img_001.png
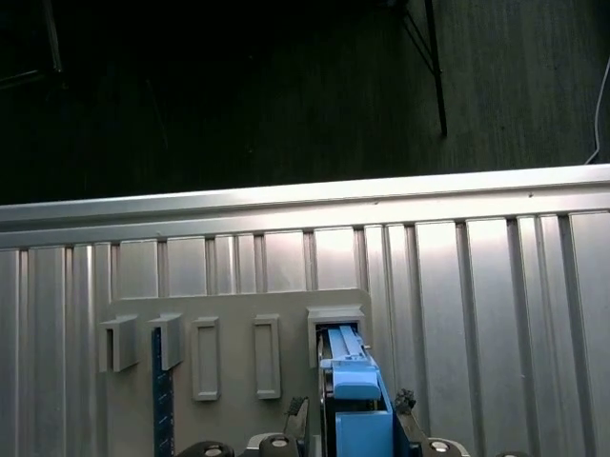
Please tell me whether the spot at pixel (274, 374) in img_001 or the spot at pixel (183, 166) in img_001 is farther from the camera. It would be the spot at pixel (183, 166) in img_001.
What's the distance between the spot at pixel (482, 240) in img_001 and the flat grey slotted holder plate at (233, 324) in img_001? Somewhere around 0.203 m.
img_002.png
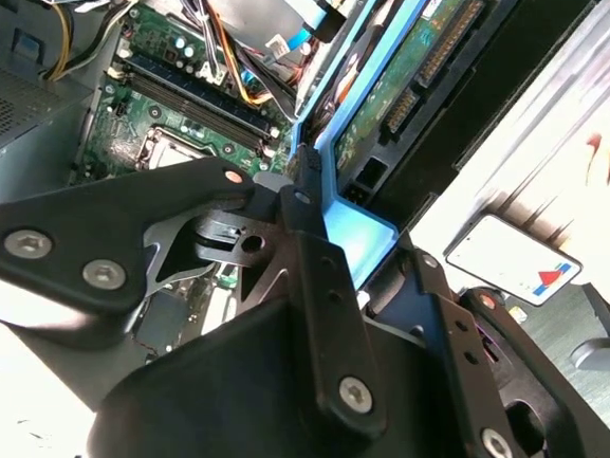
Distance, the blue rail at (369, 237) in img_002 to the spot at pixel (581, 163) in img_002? Looks like 0.411 m.
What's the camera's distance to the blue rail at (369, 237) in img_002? The depth is 0.127 m.
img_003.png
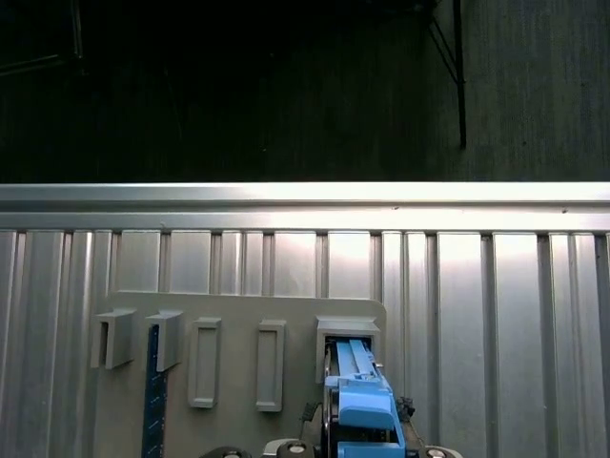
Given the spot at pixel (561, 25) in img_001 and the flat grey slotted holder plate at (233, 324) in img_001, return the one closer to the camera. The flat grey slotted holder plate at (233, 324) in img_001, I think.
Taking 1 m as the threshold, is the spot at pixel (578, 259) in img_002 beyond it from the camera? No
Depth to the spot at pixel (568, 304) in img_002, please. The spot at pixel (568, 304) in img_002 sits about 1.663 m away.
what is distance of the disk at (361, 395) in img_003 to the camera Depth: 0.120 m.
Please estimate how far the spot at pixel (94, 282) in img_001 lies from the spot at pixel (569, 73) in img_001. 1.299 m
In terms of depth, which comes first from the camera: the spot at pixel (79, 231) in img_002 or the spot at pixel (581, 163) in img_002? It's the spot at pixel (79, 231) in img_002.
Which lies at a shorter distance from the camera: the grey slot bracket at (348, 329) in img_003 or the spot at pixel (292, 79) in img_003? The grey slot bracket at (348, 329) in img_003 is nearer the lens.
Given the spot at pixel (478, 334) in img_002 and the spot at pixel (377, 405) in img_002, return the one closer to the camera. The closer one is the spot at pixel (377, 405) in img_002.
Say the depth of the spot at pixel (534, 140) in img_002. 0.417 m.
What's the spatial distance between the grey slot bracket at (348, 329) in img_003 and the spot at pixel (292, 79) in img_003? roughly 0.989 m
